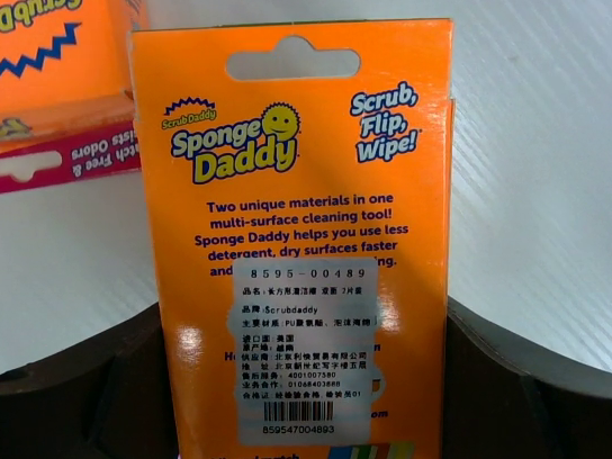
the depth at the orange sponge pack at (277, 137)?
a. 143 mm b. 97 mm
b. 97 mm
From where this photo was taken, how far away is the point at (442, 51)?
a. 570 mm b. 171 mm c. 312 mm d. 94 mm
d. 94 mm
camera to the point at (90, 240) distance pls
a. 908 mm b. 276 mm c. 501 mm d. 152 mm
d. 152 mm
